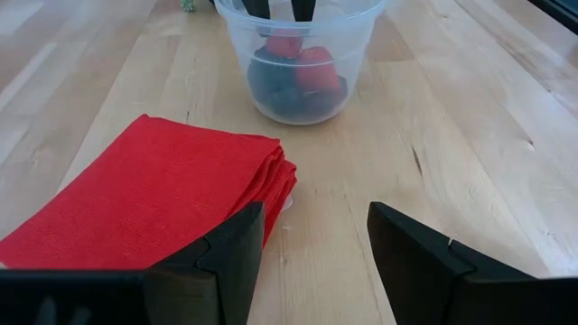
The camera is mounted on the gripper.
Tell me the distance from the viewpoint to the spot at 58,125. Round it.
9 inches.

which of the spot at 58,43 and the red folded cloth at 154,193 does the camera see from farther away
The spot at 58,43.

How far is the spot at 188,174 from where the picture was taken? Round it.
6 inches.

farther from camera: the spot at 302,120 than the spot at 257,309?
Yes.

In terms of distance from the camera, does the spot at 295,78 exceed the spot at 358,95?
No.

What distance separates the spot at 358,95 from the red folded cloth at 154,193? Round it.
7 inches.

